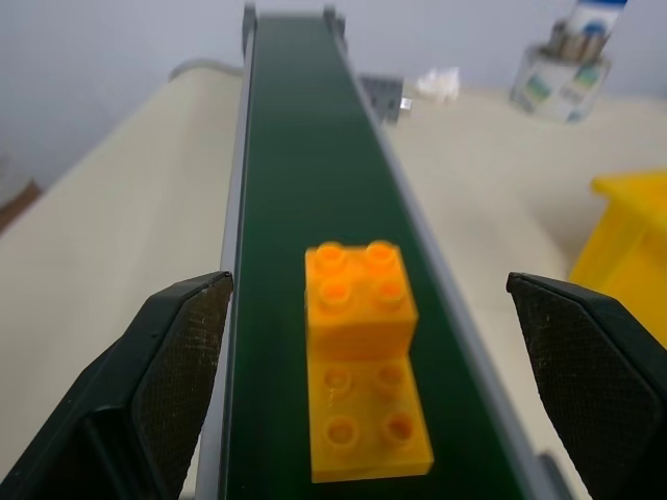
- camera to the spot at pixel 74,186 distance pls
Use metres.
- Approximately 0.345 meters.
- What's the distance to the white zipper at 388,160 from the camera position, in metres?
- I don't see a white zipper.
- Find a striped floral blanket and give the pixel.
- I don't see any striped floral blanket in this image.
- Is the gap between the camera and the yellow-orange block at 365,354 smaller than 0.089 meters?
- No.
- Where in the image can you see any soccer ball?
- No soccer ball in view, so I can't say.
